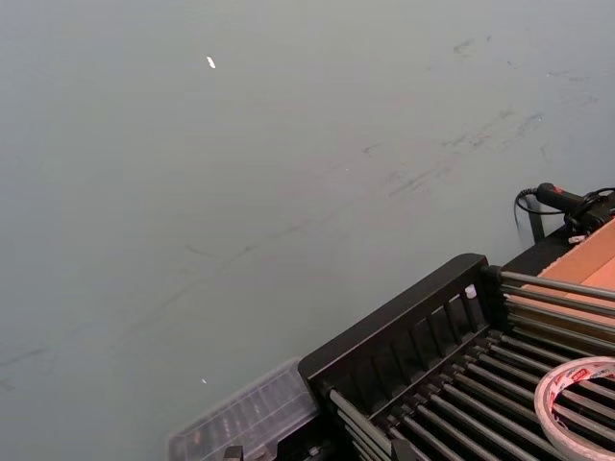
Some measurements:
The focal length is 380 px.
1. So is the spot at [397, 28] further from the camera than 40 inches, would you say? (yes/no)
no
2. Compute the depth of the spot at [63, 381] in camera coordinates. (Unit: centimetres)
That's 41.1 centimetres.
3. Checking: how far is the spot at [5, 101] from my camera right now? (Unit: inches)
About 12.9 inches.
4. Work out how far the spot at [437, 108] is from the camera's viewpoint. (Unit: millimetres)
Close to 485 millimetres.
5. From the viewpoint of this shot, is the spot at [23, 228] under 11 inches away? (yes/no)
no
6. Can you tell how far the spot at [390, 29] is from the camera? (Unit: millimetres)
About 420 millimetres from the camera.
